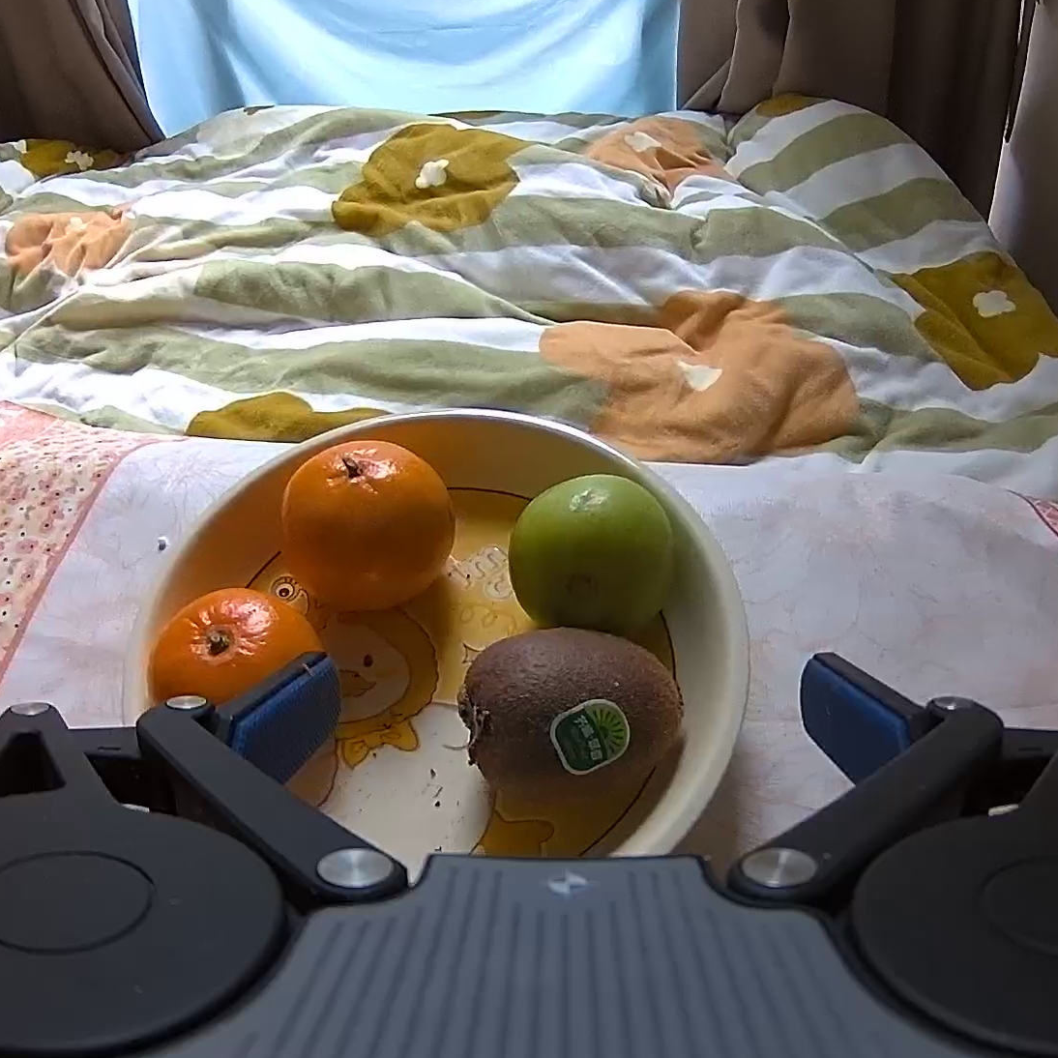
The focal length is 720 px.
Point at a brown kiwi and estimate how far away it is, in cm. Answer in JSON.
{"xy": [556, 703], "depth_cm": 17.9}
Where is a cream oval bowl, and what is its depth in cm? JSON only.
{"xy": [422, 799], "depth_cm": 20.2}
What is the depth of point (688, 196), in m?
0.879
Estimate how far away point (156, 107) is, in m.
1.286
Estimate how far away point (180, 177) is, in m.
1.037
